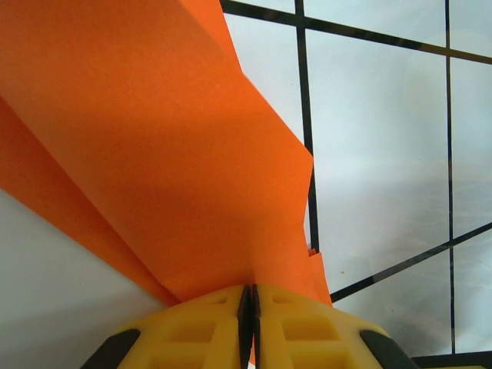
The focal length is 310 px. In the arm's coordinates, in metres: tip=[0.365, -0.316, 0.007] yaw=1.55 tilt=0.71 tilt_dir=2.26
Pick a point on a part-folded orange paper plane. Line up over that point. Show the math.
Part-folded orange paper plane: pixel (141, 142)
Going straight down, the gripper lands at: (246, 295)
Offset right in the picture ≈ -0.033 m
Offset up in the picture ≈ 0.045 m
Picture right, in the arm's axes = (cos(yaw), sin(yaw)) = (cos(1.55), sin(1.55)) = (0.021, 1.000)
Picture up, in the arm's axes = (-sin(yaw), cos(yaw)) = (-1.000, 0.021)
Move = offset right × picture right + offset up × picture up = -0.033 × (0.021, 1.000) + 0.045 × (-1.000, 0.021) = (-0.046, -0.032) m
Target = tip + move = (0.365, -0.316) + (-0.046, -0.032) = (0.319, -0.348) m
Distance to move = √((-0.046)² + (-0.032)²) = 0.056 m
Already lined up (within 0.02 m)? 0.056 ≥ 0.02, so no
